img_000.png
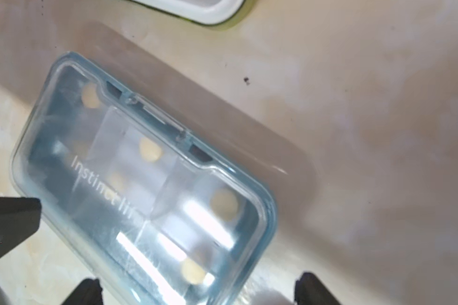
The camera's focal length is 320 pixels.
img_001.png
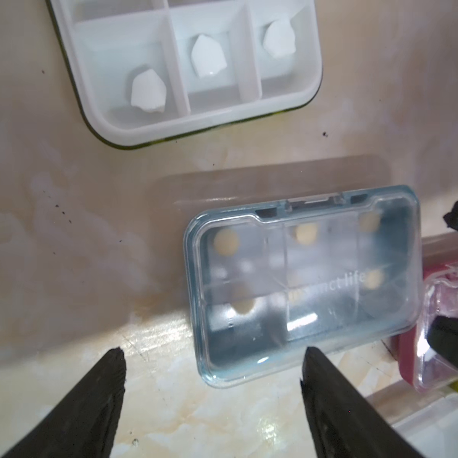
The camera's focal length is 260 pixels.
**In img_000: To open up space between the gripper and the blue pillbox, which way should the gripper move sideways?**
Right.

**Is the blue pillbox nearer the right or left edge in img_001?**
Right.

